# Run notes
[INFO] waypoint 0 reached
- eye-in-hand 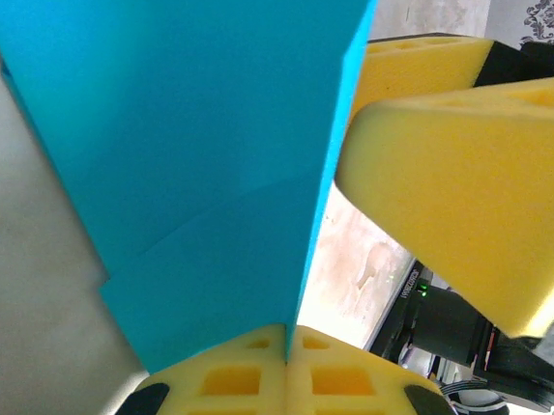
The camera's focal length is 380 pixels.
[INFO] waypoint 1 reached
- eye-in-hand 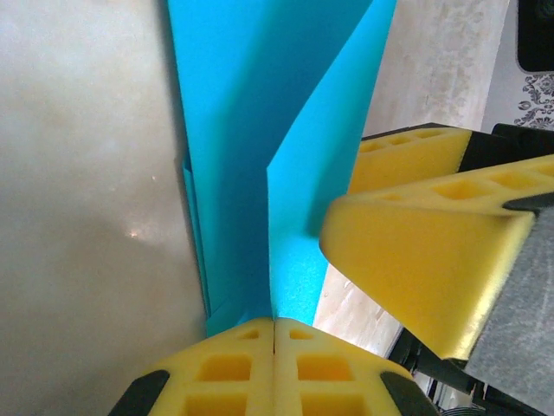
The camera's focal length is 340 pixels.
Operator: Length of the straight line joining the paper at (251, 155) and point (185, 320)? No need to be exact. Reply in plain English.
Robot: The estimated distance from point (185, 320) to the paper at (251, 155) is 2 inches.
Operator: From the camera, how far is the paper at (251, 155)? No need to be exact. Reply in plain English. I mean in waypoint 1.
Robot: The camera is separated from the paper at (251, 155) by 3 inches.
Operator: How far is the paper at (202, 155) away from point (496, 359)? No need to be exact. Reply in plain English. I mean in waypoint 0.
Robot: The segment joining the paper at (202, 155) and point (496, 359) has a length of 13 inches.
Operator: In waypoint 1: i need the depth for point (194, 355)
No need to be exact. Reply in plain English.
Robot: Point (194, 355) lies at roughly 3 inches from the camera.
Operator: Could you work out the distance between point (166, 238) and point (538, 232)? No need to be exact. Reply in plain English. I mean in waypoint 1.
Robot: The straight-line distance between point (166, 238) and point (538, 232) is 3 inches.
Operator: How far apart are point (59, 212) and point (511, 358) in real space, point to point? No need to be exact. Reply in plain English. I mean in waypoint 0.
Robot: Point (59, 212) and point (511, 358) are 13 inches apart.
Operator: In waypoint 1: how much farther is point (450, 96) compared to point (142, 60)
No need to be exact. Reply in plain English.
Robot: From the viewpoint, point (450, 96) is farther than point (142, 60) by approximately 8 inches.
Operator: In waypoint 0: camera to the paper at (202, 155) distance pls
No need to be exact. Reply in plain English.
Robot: The paper at (202, 155) appears at a camera distance of 2 inches.
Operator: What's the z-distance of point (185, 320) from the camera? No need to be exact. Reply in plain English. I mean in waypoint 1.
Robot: Point (185, 320) lies at roughly 3 inches from the camera.
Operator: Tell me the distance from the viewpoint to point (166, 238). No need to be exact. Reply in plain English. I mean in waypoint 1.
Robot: Along the camera's viewing axis, point (166, 238) is 3 inches out.
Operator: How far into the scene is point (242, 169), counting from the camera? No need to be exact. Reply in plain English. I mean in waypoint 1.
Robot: Looking through the camera, point (242, 169) is about 3 inches away.
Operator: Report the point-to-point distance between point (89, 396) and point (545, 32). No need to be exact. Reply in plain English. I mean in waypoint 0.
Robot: From point (89, 396) to point (545, 32) it is 23 inches.
